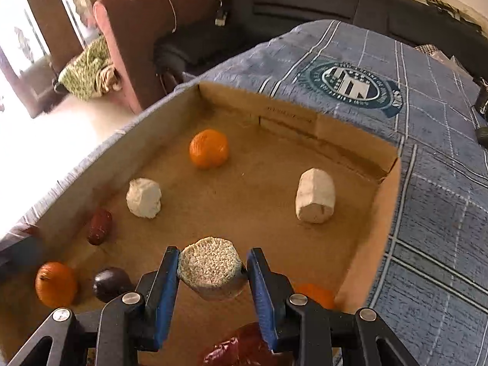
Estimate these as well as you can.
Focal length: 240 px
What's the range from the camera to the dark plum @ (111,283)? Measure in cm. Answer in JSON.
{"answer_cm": 13.2}
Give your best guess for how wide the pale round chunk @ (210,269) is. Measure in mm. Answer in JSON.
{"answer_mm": 29}
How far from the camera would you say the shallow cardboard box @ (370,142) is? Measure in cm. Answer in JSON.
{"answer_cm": 14.7}
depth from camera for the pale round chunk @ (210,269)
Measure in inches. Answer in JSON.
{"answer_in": 4.2}
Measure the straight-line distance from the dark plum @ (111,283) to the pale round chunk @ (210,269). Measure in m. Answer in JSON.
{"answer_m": 0.071}
